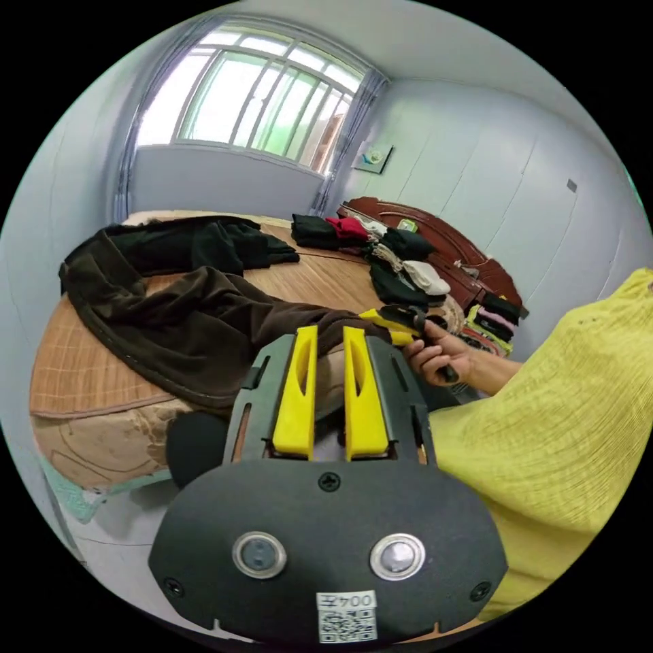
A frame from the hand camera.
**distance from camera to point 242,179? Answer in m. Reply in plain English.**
From the lens, point 242,179 is about 1.80 meters away.

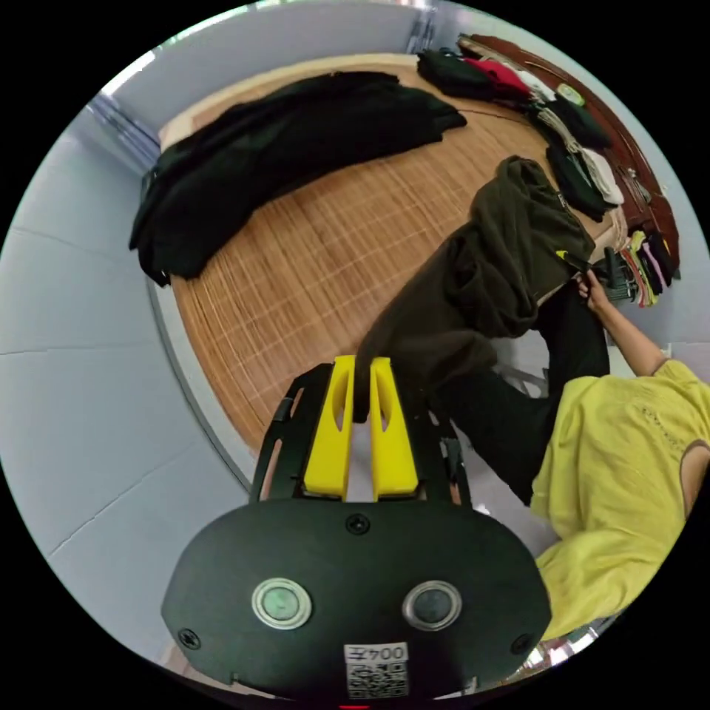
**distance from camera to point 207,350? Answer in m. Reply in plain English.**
From the lens, point 207,350 is about 0.39 meters away.

